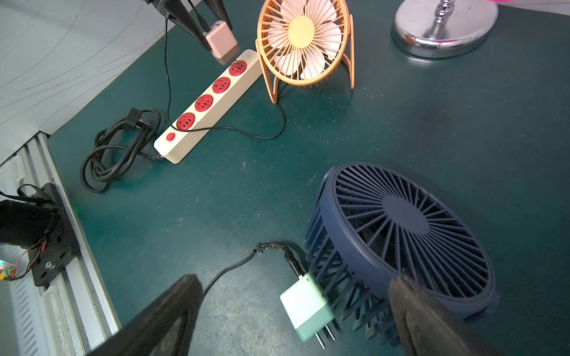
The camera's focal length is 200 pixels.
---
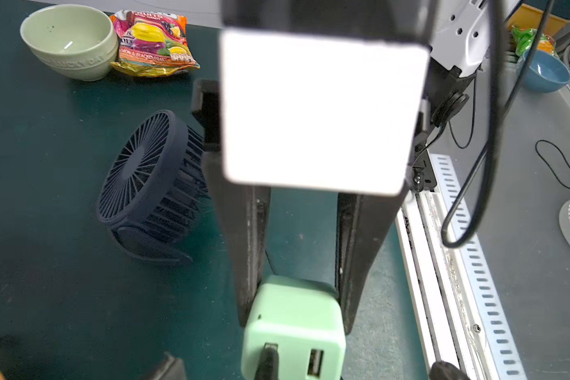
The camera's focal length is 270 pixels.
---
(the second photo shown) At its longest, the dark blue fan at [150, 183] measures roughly 16.6 centimetres.
